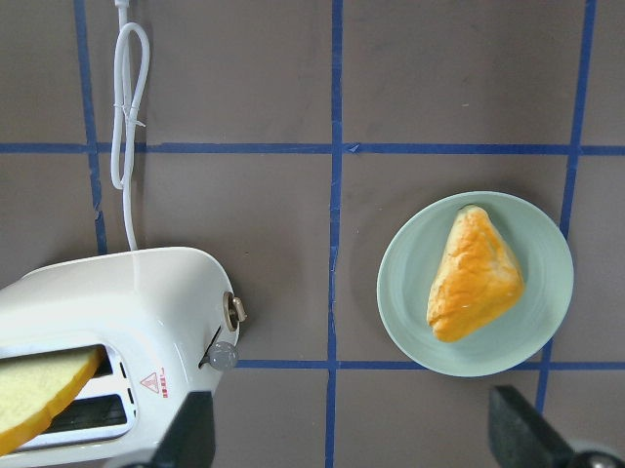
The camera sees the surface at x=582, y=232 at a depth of 47.2 cm.
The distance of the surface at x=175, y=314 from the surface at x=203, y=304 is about 4.8 cm.
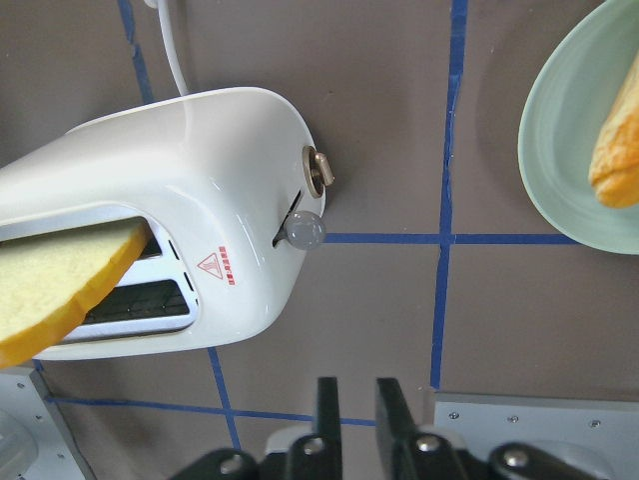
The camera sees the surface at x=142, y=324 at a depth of 28.8 cm.
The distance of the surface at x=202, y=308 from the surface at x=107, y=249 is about 6.1 cm.
